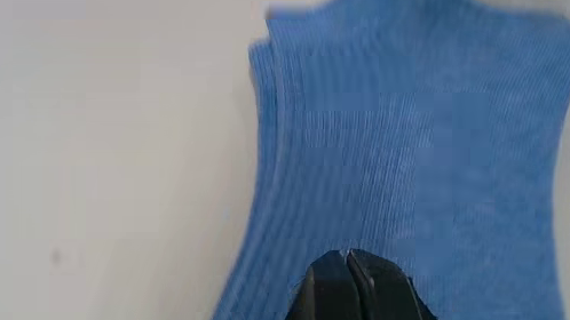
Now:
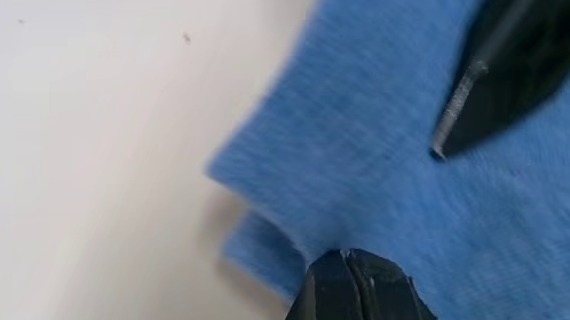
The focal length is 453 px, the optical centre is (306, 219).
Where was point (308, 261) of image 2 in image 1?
on the gripper
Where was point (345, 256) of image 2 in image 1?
on the gripper
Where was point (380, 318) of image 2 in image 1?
on the gripper
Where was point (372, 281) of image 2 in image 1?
on the gripper
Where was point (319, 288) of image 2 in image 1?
on the gripper
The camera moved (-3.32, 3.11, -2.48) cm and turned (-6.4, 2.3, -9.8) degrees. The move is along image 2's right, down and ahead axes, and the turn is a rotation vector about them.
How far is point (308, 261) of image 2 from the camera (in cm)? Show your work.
Same point in image 1: it moves with the camera, so can't triangulate
Depth by eye ≈ 8.9 cm
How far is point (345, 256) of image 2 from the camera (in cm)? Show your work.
Same point in image 1: it moves with the camera, so can't triangulate
Depth by eye ≈ 8.3 cm
